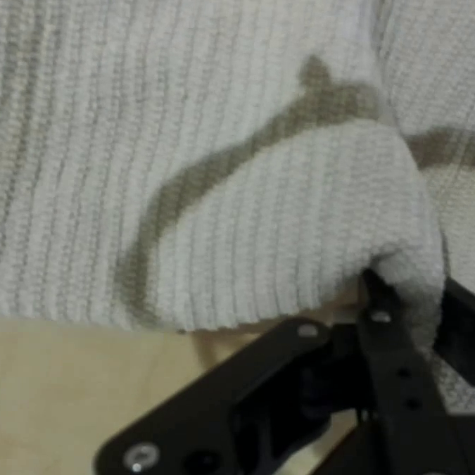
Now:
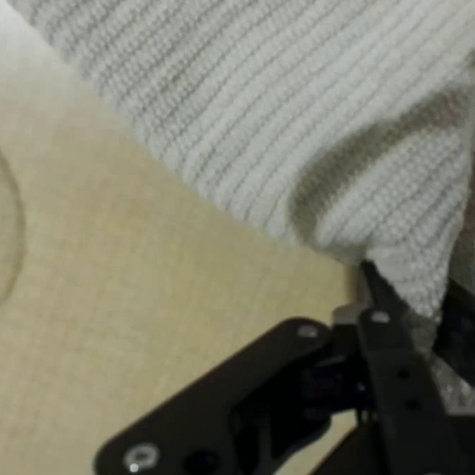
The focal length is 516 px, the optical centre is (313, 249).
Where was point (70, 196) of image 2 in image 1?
out of view
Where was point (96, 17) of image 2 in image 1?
out of view
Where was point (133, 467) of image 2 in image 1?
on the gripper
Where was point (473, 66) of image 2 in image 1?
out of view
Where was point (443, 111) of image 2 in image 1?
out of view
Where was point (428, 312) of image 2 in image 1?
moved
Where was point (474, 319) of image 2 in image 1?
on the gripper
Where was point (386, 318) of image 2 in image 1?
on the gripper
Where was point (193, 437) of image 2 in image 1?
on the gripper
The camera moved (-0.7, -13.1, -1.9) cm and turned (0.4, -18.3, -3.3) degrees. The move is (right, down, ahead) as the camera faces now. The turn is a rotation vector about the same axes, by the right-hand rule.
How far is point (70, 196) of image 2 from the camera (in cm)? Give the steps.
In image 1: out of view, so can't triangulate
Estimated depth ≈ 17.4 cm
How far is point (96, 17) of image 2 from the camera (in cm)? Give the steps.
In image 1: out of view, so can't triangulate
Estimated depth ≈ 14.1 cm
